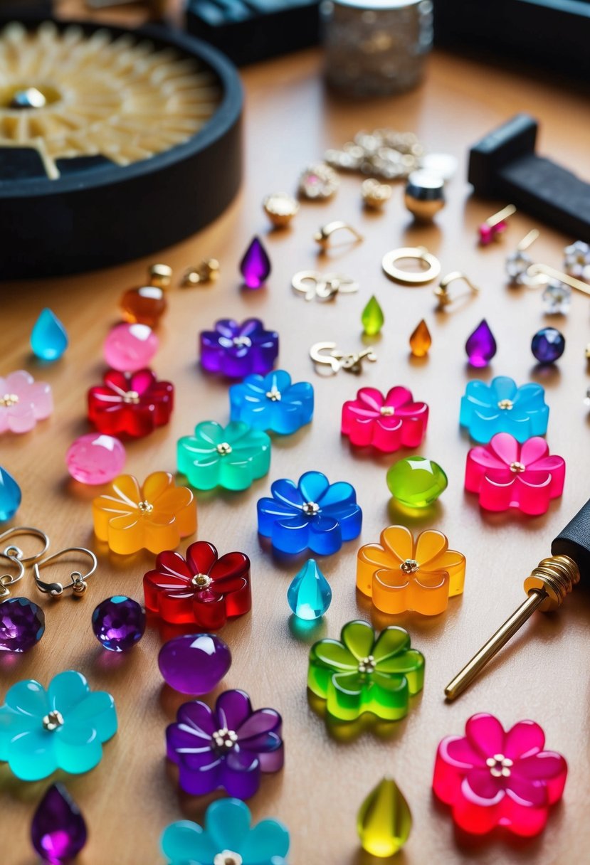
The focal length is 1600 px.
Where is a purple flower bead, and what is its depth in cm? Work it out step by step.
Position in the image: (225, 745)
Edges: (167, 752), (281, 739)
Apparent span = sqrt((281 - 167)^2 + (752 - 739)^2) = 115 px
Real span ≈ 1.9 cm
Depth = focal length * real span / apparent span = 1600 * 1.9 / 115 = 26.4 cm
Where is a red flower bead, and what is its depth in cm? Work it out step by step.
Position in the image: (199, 587)
Edges: (144, 589), (249, 584)
Apparent span = sqrt((249 - 144)^2 + (589 - 584)^2) = 105 px
Real span ≈ 1.9 cm
Depth = focal length * real span / apparent span = 1600 * 1.9 / 105 = 29.0 cm
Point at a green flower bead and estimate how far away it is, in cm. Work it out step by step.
Position in the image: (366, 672)
Edges: (308, 673), (423, 671)
Apparent span = sqrt((423 - 308)^2 + (673 - 671)^2) = 115 px
Real span ≈ 2.0 cm
Depth = focal length * real span / apparent span = 1600 * 2.0 / 115 = 27.8 cm
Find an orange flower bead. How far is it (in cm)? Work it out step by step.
Position in the image: (410, 572)
Edges: (356, 568), (465, 575)
Apparent span = sqrt((465 - 356)^2 + (575 - 568)^2) = 109 px
Real span ≈ 2.0 cm
Depth = focal length * real span / apparent span = 1600 * 2.0 / 109 = 29.4 cm
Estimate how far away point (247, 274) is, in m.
0.38
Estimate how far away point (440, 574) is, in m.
0.29
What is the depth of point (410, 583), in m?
0.29
